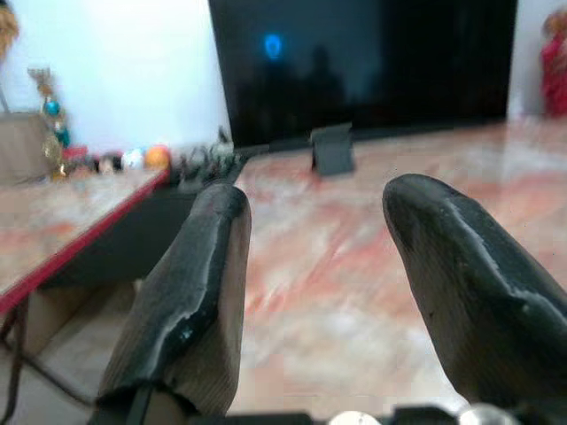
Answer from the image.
**Say which is more distant from the camera: pixel x=321, y=236 or pixel x=202, y=226.**
Pixel x=321, y=236

**Who is nearer to the camera, pixel x=525, y=176 or pixel x=390, y=389?**
Pixel x=390, y=389

**does pixel x=279, y=358 sit further than 20 centimeters away from the lens**
Yes

